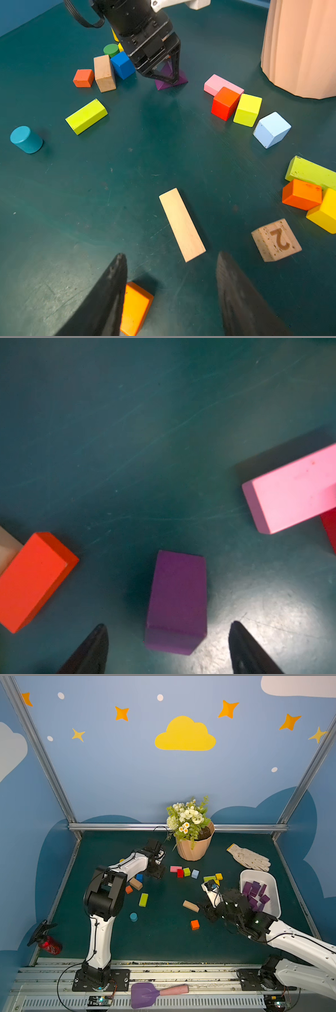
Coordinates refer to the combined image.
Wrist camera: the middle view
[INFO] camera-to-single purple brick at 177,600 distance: 4 inches
